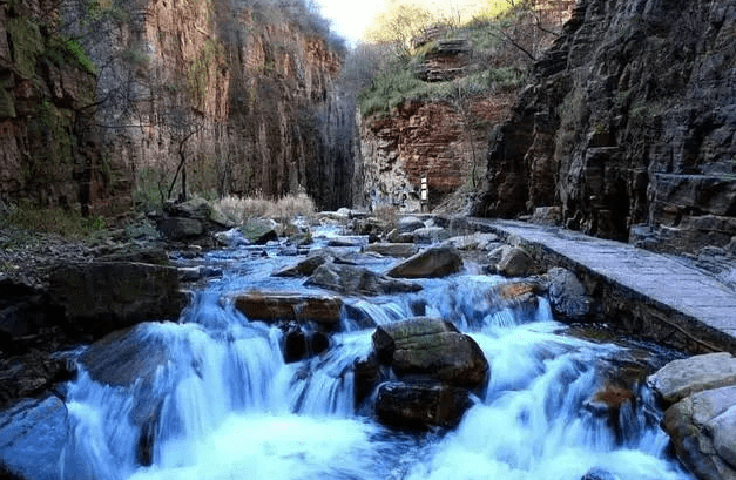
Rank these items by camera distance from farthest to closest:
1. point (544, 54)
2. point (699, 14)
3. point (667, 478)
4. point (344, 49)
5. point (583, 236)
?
point (344, 49) → point (544, 54) → point (583, 236) → point (699, 14) → point (667, 478)

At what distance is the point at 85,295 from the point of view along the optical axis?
208 inches

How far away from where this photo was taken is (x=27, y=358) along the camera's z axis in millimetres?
4719

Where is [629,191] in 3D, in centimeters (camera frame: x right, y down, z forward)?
(415, -76, 859)

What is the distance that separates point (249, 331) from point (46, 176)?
588 cm

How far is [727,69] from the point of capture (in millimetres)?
6719

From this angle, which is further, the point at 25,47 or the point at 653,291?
the point at 25,47

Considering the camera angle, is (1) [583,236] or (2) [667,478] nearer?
(2) [667,478]

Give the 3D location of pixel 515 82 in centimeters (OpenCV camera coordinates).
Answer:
(574, -610, 2100)

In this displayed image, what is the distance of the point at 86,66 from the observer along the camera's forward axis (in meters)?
10.8

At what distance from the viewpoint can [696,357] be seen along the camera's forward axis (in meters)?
4.05

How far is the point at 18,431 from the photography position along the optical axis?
145 inches

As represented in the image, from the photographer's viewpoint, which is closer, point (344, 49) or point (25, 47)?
point (25, 47)

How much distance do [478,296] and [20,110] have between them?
7522mm

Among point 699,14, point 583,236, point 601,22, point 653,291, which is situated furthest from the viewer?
point 601,22

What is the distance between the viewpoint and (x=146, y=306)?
218 inches

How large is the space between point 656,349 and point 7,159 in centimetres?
894

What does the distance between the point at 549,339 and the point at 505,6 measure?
25.4 meters

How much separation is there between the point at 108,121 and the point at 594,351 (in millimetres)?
13108

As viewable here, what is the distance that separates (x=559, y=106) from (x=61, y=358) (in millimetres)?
11256

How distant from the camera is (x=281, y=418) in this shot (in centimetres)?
481

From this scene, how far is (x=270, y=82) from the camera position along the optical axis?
2973 cm

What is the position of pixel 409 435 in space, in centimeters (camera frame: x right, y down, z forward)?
(33, 156, 430)
